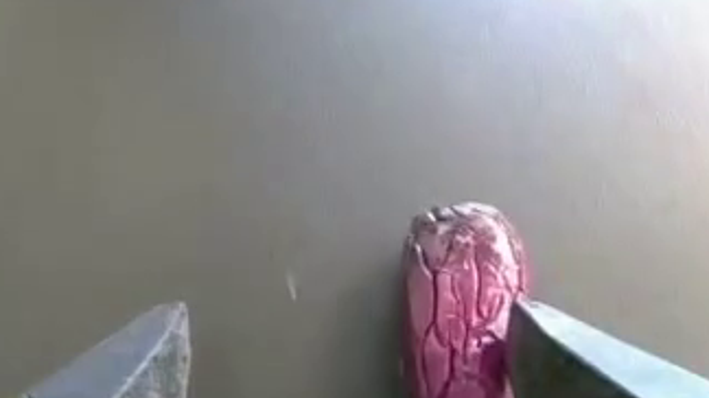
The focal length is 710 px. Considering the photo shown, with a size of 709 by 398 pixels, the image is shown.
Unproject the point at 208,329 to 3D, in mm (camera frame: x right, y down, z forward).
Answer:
(-27, 24, 128)

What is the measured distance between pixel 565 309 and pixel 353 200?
0.045 m

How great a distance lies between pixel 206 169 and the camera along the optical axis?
0.476 ft

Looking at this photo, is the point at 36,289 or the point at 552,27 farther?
the point at 552,27

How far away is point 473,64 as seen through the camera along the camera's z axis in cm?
16.4

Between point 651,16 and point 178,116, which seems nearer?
point 178,116

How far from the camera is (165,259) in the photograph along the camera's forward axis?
13.4 cm

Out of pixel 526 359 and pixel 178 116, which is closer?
pixel 526 359

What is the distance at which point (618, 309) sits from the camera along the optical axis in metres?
0.136

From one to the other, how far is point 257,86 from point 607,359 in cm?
9.8

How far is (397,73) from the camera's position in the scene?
0.161 m

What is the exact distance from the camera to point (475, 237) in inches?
4.70

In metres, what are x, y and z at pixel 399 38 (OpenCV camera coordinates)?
(0.010, -0.037, 0.167)

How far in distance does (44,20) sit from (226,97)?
0.162 feet

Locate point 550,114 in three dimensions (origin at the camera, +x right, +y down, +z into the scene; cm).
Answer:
(4.2, -1.8, 15.8)

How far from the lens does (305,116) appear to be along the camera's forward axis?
15.4 cm

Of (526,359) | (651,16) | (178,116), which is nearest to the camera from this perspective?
(526,359)

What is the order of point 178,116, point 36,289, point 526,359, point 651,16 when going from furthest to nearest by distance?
point 651,16 → point 178,116 → point 36,289 → point 526,359

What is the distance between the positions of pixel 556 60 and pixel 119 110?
9.9 centimetres

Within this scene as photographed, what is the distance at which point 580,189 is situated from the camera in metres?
0.149

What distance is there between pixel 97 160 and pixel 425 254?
7.2cm

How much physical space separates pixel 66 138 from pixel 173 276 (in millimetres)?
41

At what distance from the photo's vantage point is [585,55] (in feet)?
0.551
